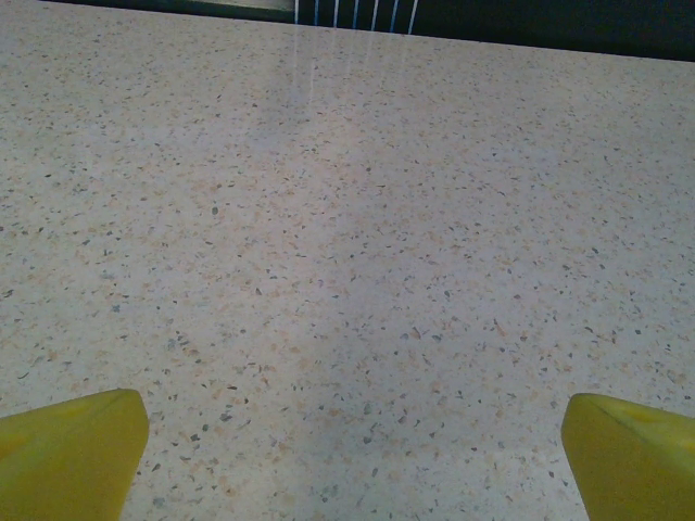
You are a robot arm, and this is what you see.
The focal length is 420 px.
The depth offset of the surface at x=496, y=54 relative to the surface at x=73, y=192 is 17.2cm.
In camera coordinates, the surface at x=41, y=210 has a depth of 21.2cm.
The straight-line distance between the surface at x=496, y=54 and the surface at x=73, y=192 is 36.9cm.
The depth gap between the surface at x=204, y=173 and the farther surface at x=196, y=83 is 6.2cm.
